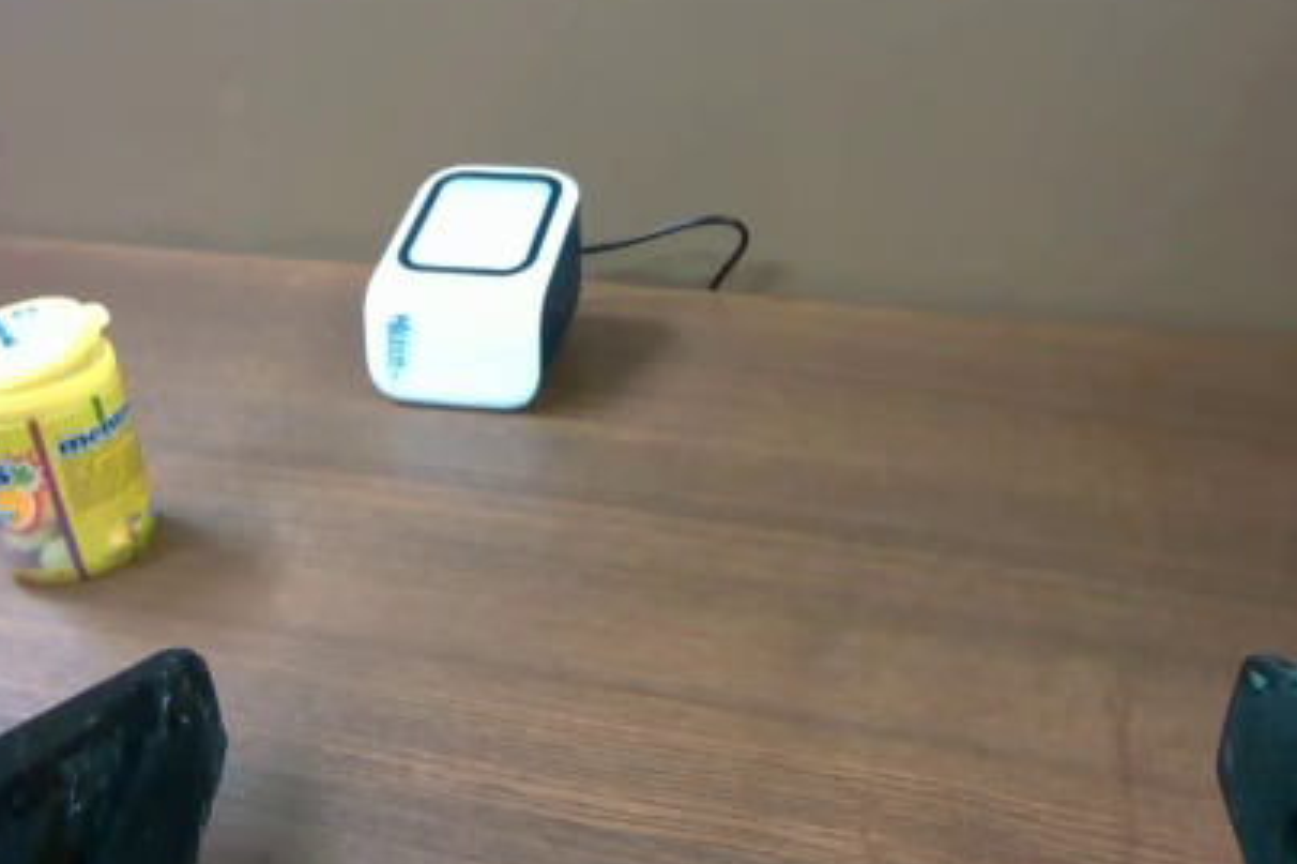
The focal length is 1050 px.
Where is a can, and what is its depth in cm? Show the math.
Location: (30, 387)
Opposite edges: (10, 305), (77, 579)
Apparent size = sqrt((77 - 10)^2 + (579 - 305)^2) = 282 px
Actual size ≈ 10.7 cm
Distance from the camera = focal length * actual size / apparent size = 1050 * 10.7 / 282 = 39.8 cm
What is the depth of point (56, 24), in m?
0.68
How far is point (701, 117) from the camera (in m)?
0.62
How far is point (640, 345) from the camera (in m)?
0.59
